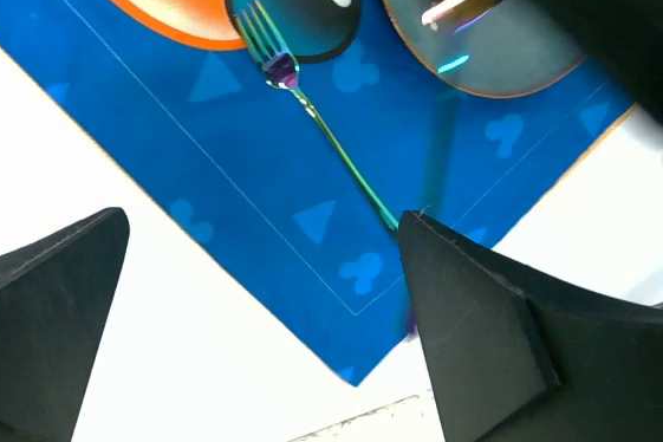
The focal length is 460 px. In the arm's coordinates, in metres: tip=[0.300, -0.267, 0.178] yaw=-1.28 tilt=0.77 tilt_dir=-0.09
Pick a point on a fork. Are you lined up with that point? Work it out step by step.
Fork: pixel (275, 60)
Going straight down, the gripper lands at: (189, 152)
Offset right in the image ~ 0.056 m
Offset up in the image ~ 0.056 m
Image right, in the arm's axes = (cos(yaw), sin(yaw)) = (cos(-1.28), sin(-1.28)) = (0.287, -0.958)
Image up, in the arm's axes = (-sin(yaw), cos(yaw)) = (0.958, 0.287)
Move = offset right * image right + offset up * image up = 0.056 * (0.287, -0.958) + 0.056 * (0.958, 0.287) = (0.070, -0.038) m
Target = tip + move = (0.300, -0.267) + (0.070, -0.038) = (0.370, -0.305) m
Length of the move = sqrt(0.070**2 + (-0.038)**2) = 0.080 m
Lined up (within 0.02 m)? 0.080 >= 0.02, so no
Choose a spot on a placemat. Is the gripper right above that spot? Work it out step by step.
Placemat: pixel (155, 76)
Going straight down, the gripper lands at: (189, 152)
Offset right in the image ~ -0.019 m
Offset up in the image ~ 0.047 m
Image right, in the arm's axes = (cos(yaw), sin(yaw)) = (cos(-1.28), sin(-1.28)) = (0.287, -0.958)
Image up, in the arm's axes = (-sin(yaw), cos(yaw)) = (0.958, 0.287)
Move = offset right * image right + offset up * image up = -0.019 * (0.287, -0.958) + 0.047 * (0.958, 0.287) = (0.040, 0.032) m
Target = tip + move = (0.300, -0.267) + (0.040, 0.032) = (0.340, -0.235) m
Length of the move = sqrt(0.040**2 + 0.032**2) = 0.051 m
Lined up (within 0.02 m)? 0.051 >= 0.02, so no
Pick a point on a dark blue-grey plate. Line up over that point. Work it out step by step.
Dark blue-grey plate: pixel (514, 52)
Going straight down, the gripper lands at: (189, 152)
Offset right in the image ~ 0.233 m
Offset up in the image ~ 0.066 m
Image right, in the arm's axes = (cos(yaw), sin(yaw)) = (cos(-1.28), sin(-1.28)) = (0.287, -0.958)
Image up, in the arm's axes = (-sin(yaw), cos(yaw)) = (0.958, 0.287)
Move = offset right * image right + offset up * image up = 0.233 * (0.287, -0.958) + 0.066 * (0.958, 0.287) = (0.130, -0.204) m
Target = tip + move = (0.300, -0.267) + (0.130, -0.204) = (0.430, -0.471) m
Length of the move = sqrt(0.130**2 + (-0.204)**2) = 0.242 m
Lined up before moving (within 0.02 m)? 0.242 >= 0.02, so no
